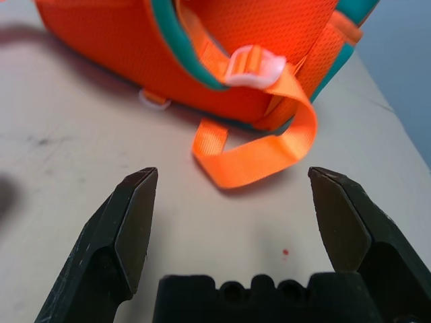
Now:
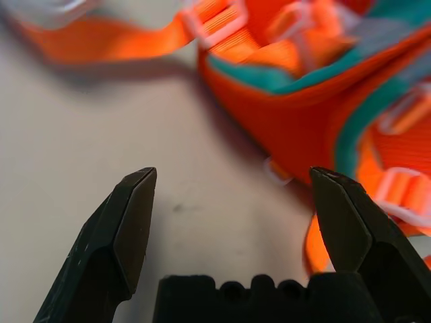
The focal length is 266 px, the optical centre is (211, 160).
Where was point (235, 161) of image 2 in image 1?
[105, 98]
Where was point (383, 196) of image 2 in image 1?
[237, 79]
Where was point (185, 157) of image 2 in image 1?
[44, 100]
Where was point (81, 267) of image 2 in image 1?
on the gripper
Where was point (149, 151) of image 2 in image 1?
out of view
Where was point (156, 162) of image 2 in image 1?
[8, 108]
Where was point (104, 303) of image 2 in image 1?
on the gripper
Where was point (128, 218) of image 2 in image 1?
on the gripper
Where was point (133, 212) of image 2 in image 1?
on the gripper
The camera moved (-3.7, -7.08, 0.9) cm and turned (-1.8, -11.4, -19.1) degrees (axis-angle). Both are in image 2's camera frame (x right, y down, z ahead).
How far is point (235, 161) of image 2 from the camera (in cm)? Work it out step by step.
Match in image 1: (105, 98)
Lens distortion: small
Corrected for the turn = (105, 98) rotated by (1.8, 11.4, 19.1) degrees = (187, 71)
Shift in y = 71 - 161 = -90 px
Pixels from centre = 71 - 160 = -89 px
Depth = (focal length * move down - pixels from centre * move ahead) / shift = (266 * (-7.08) - (-89) * 0.9) / (-90) = (-1883.28 - (-80.1)) / (-90) = -1803.18 / (-90) = 20.0 cm
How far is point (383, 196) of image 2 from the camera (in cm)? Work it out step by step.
Match in image 1: (237, 79)
Lens distortion: small
Corrected for the turn = (237, 79) rotated by (1.8, 11.4, 19.1) degrees = (320, 88)
Shift in y = 88 - 196 = -108 px
Pixels from centre = 88 - 160 = -72 px
Depth = (focal length * move down - pixels from centre * move ahead) / shift = (266 * (-7.08) - (-72) * 0.9) / (-108) = (-1883.28 - (-64.8)) / (-108) = -1818.48 / (-108) = 16.8 cm
